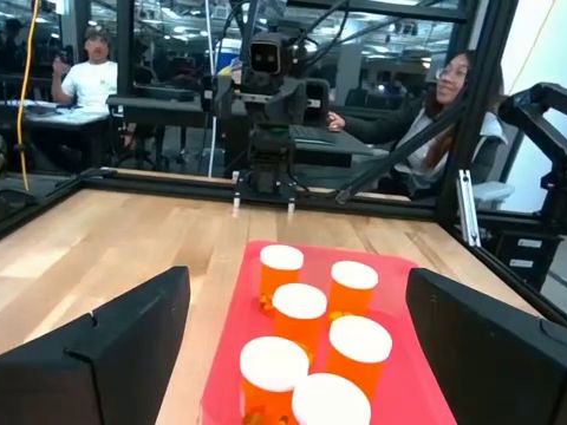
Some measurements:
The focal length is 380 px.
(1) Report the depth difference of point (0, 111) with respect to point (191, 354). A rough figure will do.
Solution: 1.44 m
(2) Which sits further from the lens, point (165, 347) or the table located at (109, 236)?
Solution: the table located at (109, 236)
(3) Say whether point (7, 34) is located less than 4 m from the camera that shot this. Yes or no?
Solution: yes
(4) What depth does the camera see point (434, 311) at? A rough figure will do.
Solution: 0.09 m
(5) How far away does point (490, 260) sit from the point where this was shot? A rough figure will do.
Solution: 0.63 m
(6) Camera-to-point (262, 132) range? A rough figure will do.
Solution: 0.71 m
